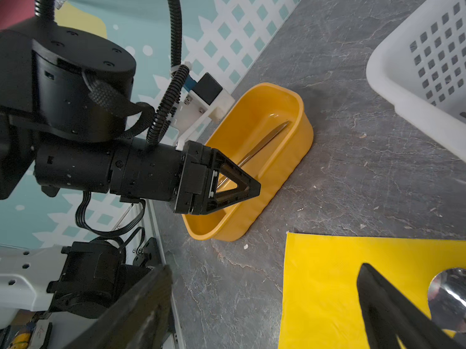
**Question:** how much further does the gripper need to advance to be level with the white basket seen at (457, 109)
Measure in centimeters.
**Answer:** 15.8

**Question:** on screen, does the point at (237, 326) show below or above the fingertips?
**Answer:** below

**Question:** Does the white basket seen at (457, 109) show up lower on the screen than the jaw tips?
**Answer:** no

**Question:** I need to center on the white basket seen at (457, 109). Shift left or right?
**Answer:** right

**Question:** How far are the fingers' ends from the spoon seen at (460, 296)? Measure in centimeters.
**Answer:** 16.9

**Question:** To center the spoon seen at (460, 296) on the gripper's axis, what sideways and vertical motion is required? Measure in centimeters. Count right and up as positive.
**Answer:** (15.0, -7.1)

